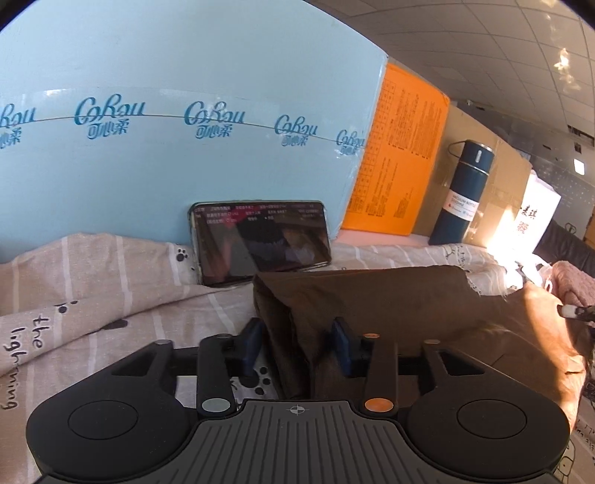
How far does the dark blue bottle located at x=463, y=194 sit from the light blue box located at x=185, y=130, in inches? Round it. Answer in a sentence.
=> The dark blue bottle located at x=463, y=194 lies at a distance from the light blue box located at x=185, y=130 of about 18 inches.
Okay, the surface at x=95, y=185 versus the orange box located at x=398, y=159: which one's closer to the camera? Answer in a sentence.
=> Between the orange box located at x=398, y=159 and the surface at x=95, y=185, the nearer to the camera turns out to be the surface at x=95, y=185.
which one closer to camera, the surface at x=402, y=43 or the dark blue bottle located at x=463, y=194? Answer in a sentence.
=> From the camera's viewpoint, the closer of the surface at x=402, y=43 and the dark blue bottle located at x=463, y=194 is the dark blue bottle located at x=463, y=194.
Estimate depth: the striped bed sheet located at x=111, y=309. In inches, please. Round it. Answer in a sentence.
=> Along the camera's viewing axis, the striped bed sheet located at x=111, y=309 is 6 inches out.
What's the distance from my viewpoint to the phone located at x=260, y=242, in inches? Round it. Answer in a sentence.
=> The phone located at x=260, y=242 sits 10 inches from the camera.
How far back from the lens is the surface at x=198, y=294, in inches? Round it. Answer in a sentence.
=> The camera sees the surface at x=198, y=294 at a depth of 8 inches.
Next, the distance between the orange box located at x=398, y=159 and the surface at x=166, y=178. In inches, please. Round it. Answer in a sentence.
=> In the real scene, the orange box located at x=398, y=159 and the surface at x=166, y=178 are separated by 15 inches, point to point.
